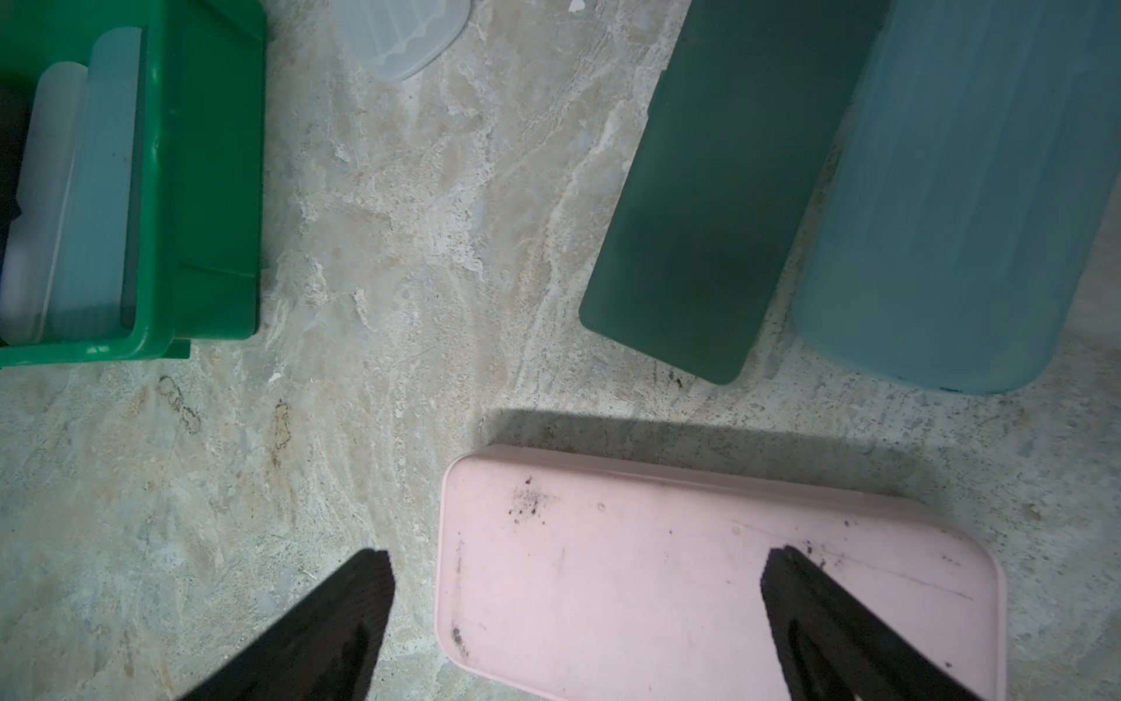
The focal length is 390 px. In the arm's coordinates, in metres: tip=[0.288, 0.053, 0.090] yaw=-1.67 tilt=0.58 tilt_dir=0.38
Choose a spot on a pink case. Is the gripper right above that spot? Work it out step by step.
Pink case: pixel (601, 561)
Spot straight below the gripper: (611, 495)
Offset right in the image ≈ -0.004 m
Offset up in the image ≈ -0.023 m
Image right, in the arm's axes = (cos(yaw), sin(yaw)) = (cos(-1.67), sin(-1.67)) = (-0.099, -0.995)
Image up, in the arm's axes = (-sin(yaw), cos(yaw)) = (0.995, -0.099)
Move = offset right · image right + offset up · image up = -0.004 · (-0.099, -0.995) + (-0.023) · (0.995, -0.099) = (-0.022, 0.006) m
Goal = tip + move = (0.288, 0.053) + (-0.022, 0.006) = (0.266, 0.059) m
Distance to move = √((-0.022)² + 0.006²) = 0.023 m
Lined up (within 0.02 m)? 0.023 ≥ 0.02, so no
